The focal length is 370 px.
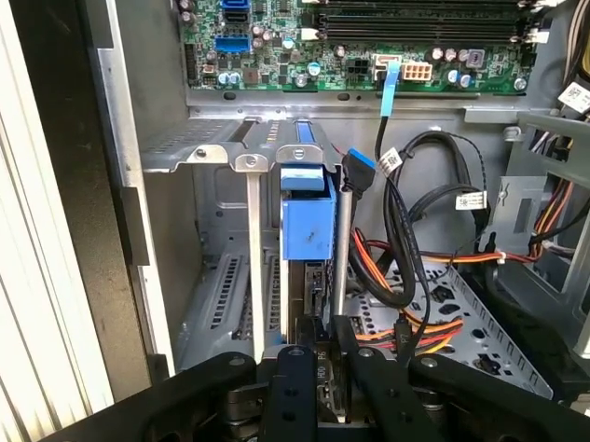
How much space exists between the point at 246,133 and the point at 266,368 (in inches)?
5.18

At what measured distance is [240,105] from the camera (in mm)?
279

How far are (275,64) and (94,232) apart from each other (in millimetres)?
180

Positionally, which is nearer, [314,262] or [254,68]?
[314,262]

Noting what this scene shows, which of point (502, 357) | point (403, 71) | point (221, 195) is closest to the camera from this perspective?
point (502, 357)

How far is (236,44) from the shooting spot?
0.826 ft

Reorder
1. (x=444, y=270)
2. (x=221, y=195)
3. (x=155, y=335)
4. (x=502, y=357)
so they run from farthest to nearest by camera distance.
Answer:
(x=444, y=270) → (x=221, y=195) → (x=502, y=357) → (x=155, y=335)

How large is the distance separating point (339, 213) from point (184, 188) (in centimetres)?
14.7

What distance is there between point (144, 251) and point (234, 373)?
0.217ft

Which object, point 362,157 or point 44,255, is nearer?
point 362,157

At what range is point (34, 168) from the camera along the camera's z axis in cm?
30.4

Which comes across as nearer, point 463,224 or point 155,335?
point 155,335

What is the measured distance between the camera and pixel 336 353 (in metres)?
0.13

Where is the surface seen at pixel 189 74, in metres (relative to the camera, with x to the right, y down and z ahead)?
(-0.073, -0.102, 0.256)

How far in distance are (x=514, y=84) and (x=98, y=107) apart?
27.5 cm

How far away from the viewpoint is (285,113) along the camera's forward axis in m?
0.28

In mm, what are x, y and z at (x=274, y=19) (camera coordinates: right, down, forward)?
(-14, -136, 248)

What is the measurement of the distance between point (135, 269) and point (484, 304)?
24.0 centimetres

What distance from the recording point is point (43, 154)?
0.12 m

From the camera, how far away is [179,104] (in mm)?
258

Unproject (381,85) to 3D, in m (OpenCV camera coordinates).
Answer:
(0.061, -0.095, 0.257)

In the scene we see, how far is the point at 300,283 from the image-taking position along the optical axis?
6.62 inches

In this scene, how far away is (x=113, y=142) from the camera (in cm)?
12.6
